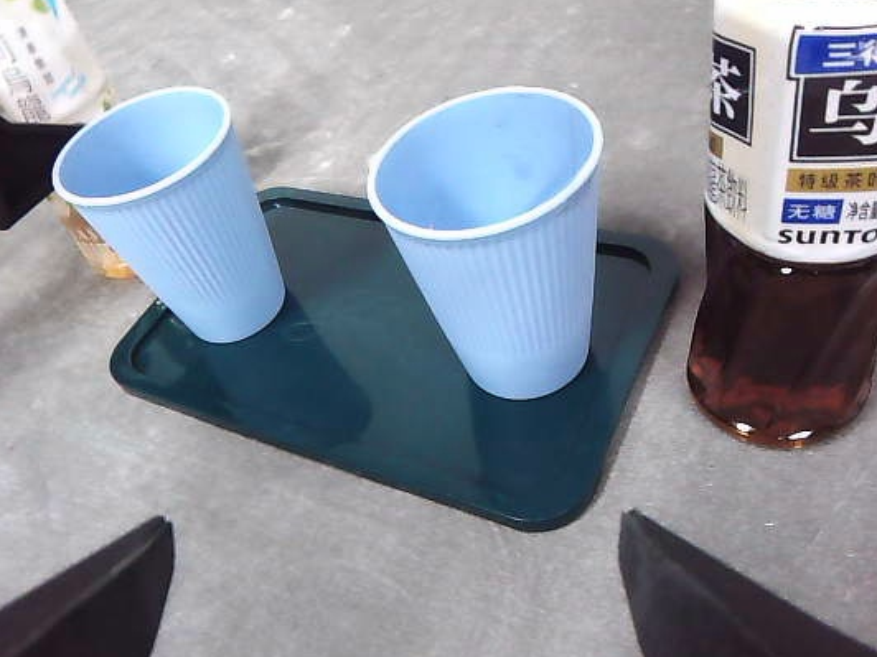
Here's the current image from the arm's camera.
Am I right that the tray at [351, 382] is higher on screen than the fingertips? Yes
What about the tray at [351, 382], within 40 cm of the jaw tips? Yes
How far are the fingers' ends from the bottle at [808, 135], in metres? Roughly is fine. Roughly 0.15 m
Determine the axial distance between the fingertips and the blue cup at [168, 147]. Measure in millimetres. Roughly 282 mm
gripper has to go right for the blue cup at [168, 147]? No
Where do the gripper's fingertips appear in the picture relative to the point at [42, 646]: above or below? Above
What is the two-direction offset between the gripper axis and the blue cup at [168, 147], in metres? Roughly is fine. 0.11 m left, 0.04 m up
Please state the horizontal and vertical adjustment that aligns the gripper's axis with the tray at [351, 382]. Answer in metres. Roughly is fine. 0.02 m left, 0.07 m down
